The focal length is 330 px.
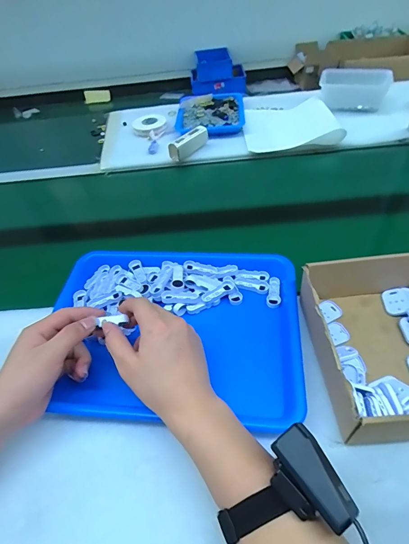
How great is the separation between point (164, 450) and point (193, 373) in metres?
0.103

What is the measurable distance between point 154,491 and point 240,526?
109mm

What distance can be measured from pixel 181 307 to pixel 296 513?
0.883 feet

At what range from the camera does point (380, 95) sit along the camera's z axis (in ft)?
2.677

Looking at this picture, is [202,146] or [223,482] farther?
[202,146]

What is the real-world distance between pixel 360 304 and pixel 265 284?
130mm

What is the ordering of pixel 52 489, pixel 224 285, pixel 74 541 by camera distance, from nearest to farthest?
pixel 74 541
pixel 52 489
pixel 224 285

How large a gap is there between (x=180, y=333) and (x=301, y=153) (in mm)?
587

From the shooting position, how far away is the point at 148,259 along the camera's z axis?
51.8cm

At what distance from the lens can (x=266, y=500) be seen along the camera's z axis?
25.6 centimetres

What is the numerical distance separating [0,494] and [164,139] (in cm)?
75.7

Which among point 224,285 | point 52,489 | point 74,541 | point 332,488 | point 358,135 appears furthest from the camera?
point 358,135

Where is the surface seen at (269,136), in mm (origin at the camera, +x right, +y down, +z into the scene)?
(154, -326, 786)

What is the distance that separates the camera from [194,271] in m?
0.499

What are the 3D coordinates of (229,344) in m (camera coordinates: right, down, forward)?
(0.035, 0.100, 0.451)

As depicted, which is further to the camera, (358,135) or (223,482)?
(358,135)

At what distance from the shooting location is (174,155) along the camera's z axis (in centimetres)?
74.6

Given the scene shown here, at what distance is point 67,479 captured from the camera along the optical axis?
342 millimetres

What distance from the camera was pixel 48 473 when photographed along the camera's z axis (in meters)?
0.347

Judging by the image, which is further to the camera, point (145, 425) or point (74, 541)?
point (145, 425)

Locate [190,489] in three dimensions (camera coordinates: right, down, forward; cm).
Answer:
(-1.4, 21.8, 32.9)

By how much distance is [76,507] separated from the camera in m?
0.325

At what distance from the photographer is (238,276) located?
49.5cm
